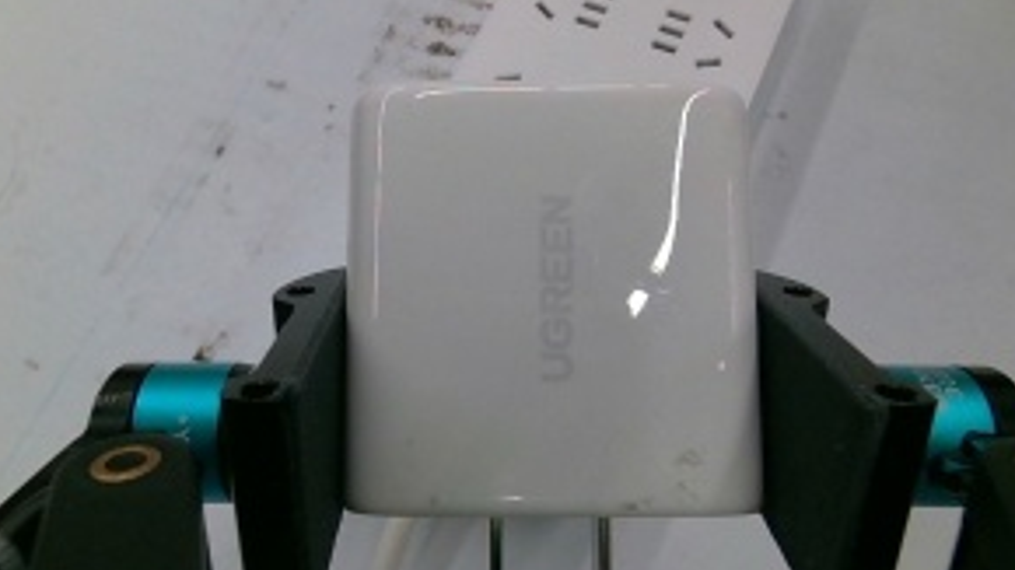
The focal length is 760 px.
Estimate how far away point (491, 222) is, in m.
0.089
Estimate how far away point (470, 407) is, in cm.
8.9
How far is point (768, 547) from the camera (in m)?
0.208
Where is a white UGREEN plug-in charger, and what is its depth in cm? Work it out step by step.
Location: (561, 354)
Opposite edges: (351, 300), (754, 300)
Size in the image = 754 - 351 = 403 px
True size ≈ 4.8 cm
Distance = focal length × true size / size in the image = 760 × 4.8 / 403 = 9.1 cm
